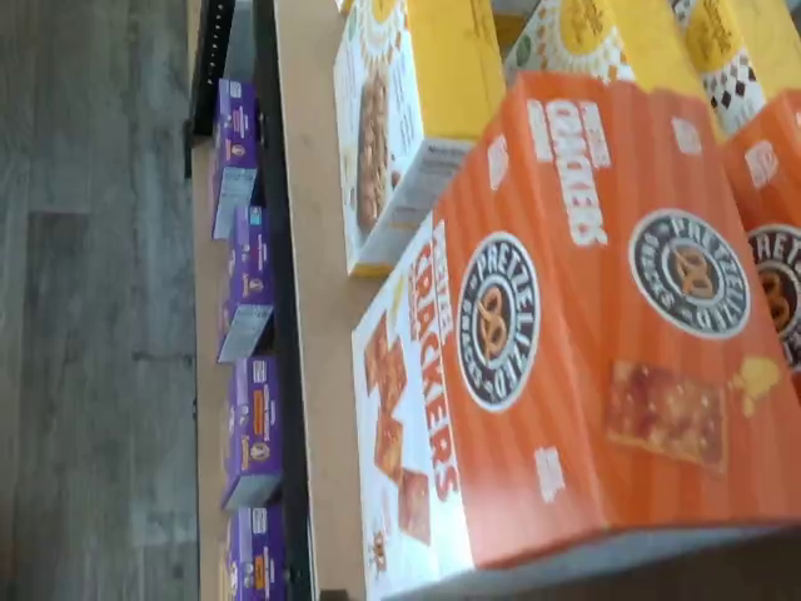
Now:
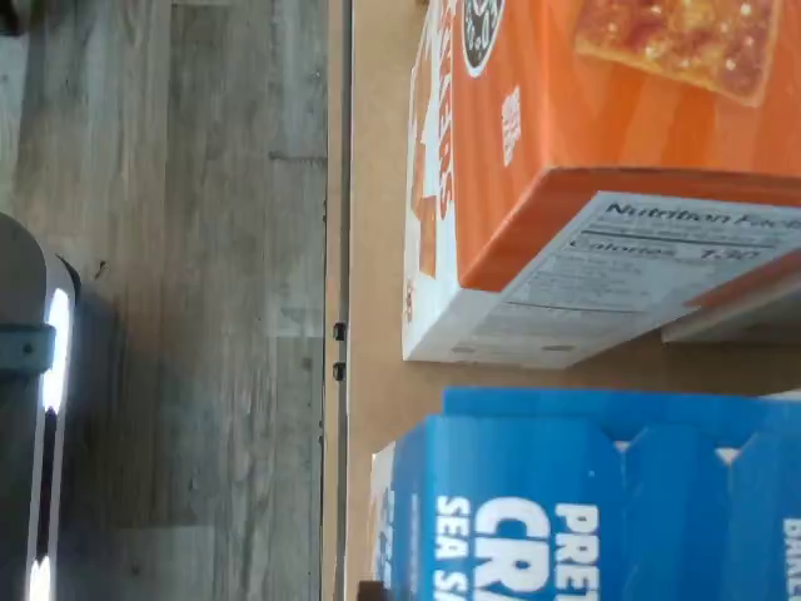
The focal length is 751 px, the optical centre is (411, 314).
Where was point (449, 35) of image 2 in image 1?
[437, 354]
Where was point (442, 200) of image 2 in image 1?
[439, 484]
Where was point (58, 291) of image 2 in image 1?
out of view
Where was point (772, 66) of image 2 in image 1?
[726, 440]
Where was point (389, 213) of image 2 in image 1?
[345, 463]
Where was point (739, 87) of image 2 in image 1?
[711, 458]
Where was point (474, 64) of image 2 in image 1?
[485, 401]
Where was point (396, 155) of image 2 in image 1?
[345, 410]
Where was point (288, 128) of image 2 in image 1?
[152, 328]
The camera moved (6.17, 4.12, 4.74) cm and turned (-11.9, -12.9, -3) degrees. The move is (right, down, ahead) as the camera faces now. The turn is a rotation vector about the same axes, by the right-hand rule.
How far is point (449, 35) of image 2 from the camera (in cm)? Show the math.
Match in image 1: (437, 354)
Lens distortion: small
With the camera's turn undone = (437, 354) rotated by (11.9, 12.9, 3) degrees = (614, 201)
Shift in y = 201 - 35 = 166 px
Pixels from centre = 201 - 314 = -113 px
Depth = (focal length × move down - pixels from centre × move ahead) / shift = (751 × 4.12 - (-113) × 4.74) / 166 = (3094.12 - (-535.62)) / 166 = 3629.74 / 166 = 21.9 cm
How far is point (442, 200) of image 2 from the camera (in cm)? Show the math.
Match in image 1: (439, 484)
Lens distortion: small
With the camera's turn undone = (439, 484) rotated by (11.9, 12.9, 3) degrees = (605, 333)
Shift in x = 605 - 442 = 163 px
Pixels from centre = 605 - 411 = 194 px
Depth = (focal length × move right - pixels from centre × move ahead) / shift = (751 × 6.17 - 194 × 4.74) / 163 = (4633.67 - 919.56) / 163 = 3714.11 / 163 = 22.8 cm
